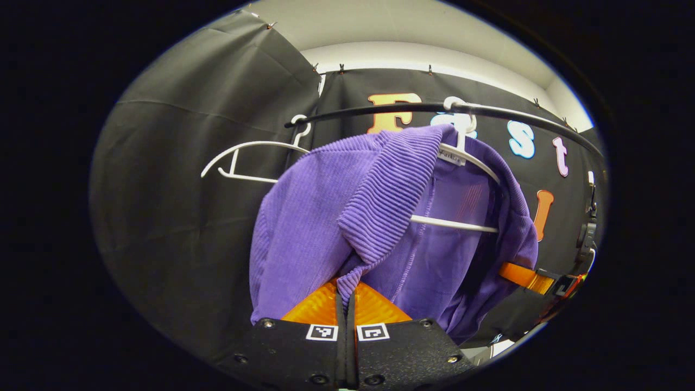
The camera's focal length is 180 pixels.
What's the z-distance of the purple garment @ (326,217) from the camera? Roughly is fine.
6 inches
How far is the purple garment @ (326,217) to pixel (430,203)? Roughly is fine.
5 inches
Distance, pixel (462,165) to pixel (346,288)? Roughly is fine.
8 inches
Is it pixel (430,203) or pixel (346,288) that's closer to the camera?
pixel (346,288)
